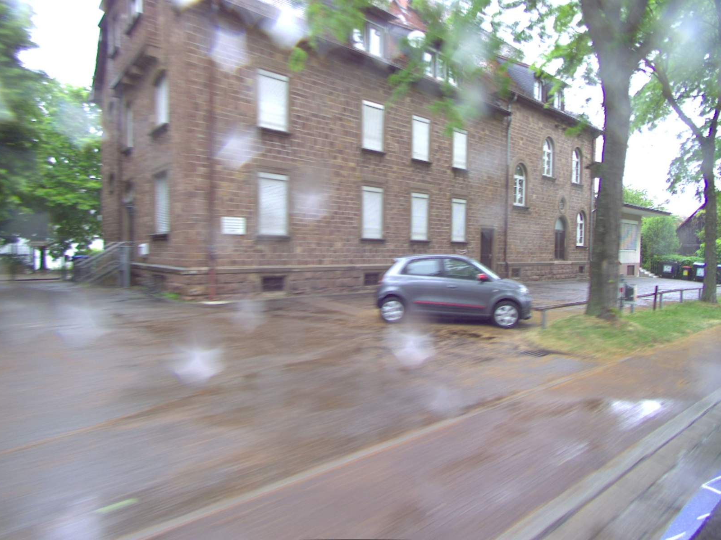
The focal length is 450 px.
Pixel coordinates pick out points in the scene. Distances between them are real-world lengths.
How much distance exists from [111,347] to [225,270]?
664cm

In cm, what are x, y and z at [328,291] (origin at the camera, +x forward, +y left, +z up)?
(1574, 111, -74)

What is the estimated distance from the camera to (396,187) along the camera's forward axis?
58.6ft

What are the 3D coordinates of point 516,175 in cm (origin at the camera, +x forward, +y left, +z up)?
(2389, -833, 486)

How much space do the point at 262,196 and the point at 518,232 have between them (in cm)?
1523

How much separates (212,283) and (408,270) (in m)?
6.02

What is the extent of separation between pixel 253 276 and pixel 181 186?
3.28 m

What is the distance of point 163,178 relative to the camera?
1452 cm

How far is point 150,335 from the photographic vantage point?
7787 millimetres

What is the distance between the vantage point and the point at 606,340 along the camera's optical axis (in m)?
7.67

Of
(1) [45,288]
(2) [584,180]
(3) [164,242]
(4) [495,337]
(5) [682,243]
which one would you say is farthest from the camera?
(5) [682,243]

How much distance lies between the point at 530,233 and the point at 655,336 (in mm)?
17074

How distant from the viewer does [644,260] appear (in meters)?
38.1

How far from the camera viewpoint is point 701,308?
13763 millimetres

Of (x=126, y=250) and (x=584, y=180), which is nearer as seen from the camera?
(x=126, y=250)

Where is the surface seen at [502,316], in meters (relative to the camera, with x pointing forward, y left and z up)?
(9.69, -3.07, -0.96)

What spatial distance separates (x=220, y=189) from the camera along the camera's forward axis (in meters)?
13.2

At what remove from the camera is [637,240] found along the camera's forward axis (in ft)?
116

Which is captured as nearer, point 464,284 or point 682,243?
point 464,284

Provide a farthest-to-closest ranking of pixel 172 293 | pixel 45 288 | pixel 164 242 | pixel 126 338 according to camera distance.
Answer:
pixel 45 288 → pixel 164 242 → pixel 172 293 → pixel 126 338

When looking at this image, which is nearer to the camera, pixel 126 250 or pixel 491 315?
pixel 491 315

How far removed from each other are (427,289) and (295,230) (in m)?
6.38

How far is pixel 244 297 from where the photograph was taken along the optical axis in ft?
44.9
